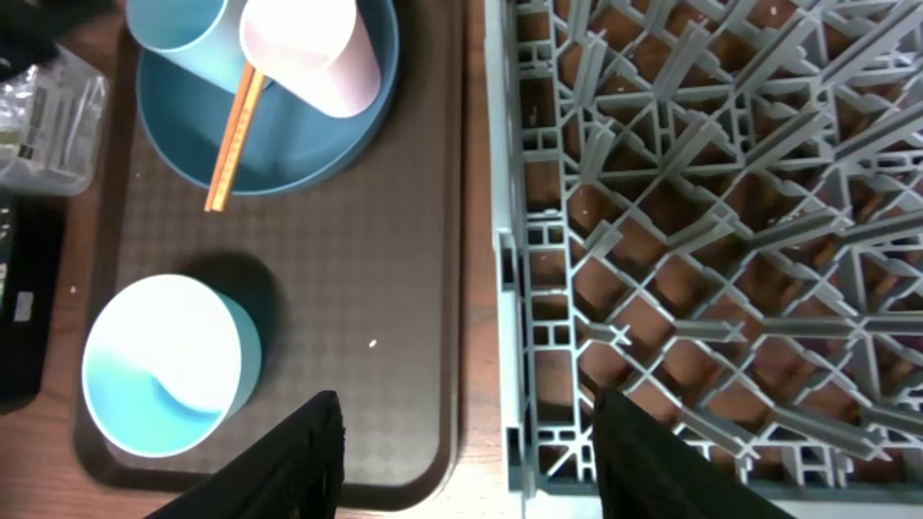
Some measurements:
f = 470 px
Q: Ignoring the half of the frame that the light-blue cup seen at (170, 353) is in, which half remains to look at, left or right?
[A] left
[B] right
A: [B]
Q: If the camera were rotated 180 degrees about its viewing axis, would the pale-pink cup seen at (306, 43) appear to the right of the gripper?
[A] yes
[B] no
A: [A]
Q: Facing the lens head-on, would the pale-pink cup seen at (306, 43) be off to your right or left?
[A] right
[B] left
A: [A]
